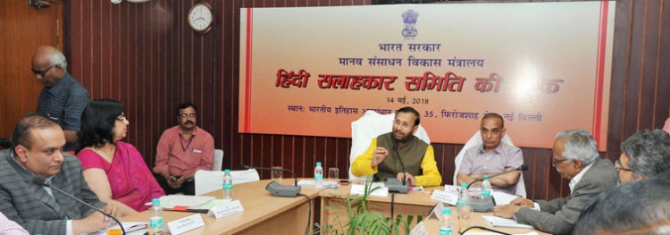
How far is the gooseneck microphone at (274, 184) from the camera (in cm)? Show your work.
Opposite edges: (241, 164), (300, 194)
Physical span across the line of sight ≈ 39.8 cm
Apparent span = √((300 - 241)² + (194 - 164)²) = 66 px
Focal length ≈ 580 px
Distance from the camera = focal length × physical span / apparent span = 580 × 39.8 / 66 = 349.8 cm
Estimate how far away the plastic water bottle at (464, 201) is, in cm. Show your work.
Opposite edges: (461, 183), (467, 219)
Physical span across the line of sight ≈ 19.3 cm
Apparent span = √((467 - 461)² + (219 - 183)²) = 36 px
Distance from the camera = focal length × physical span / apparent span = 580 × 19.3 / 36 = 310.9 cm
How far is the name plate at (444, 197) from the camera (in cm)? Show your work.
Opposite edges: (431, 194), (457, 200)
Physical span across the line of sight ≈ 16.0 cm
Apparent span = √((457 - 431)² + (200 - 194)²) = 27 px
Distance from the camera = focal length × physical span / apparent span = 580 × 16.0 / 27 = 343.7 cm
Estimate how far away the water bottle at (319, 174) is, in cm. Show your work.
Opposite edges: (319, 161), (318, 187)
Physical span across the line of sight ≈ 17.9 cm
Apparent span = √((319 - 318)² + (187 - 161)²) = 26 px
Distance from the camera = focal length × physical span / apparent span = 580 × 17.9 / 26 = 399.3 cm
